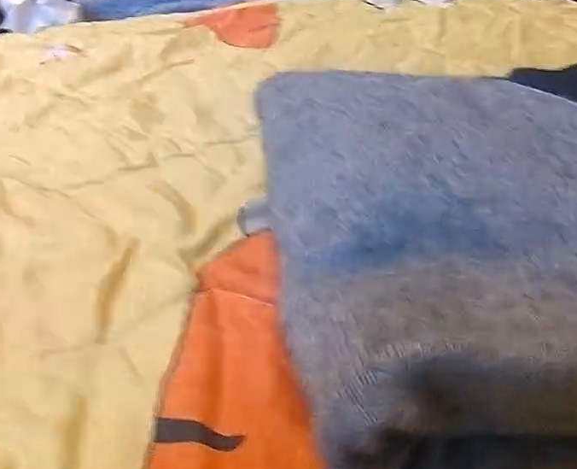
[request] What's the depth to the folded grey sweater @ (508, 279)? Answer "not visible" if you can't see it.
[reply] 179 millimetres
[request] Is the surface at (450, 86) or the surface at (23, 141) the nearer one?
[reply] the surface at (450, 86)
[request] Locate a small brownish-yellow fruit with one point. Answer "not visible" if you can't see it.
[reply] not visible
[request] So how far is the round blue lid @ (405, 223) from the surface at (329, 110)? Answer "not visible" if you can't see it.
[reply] not visible
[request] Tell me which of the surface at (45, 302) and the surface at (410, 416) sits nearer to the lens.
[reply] the surface at (410, 416)
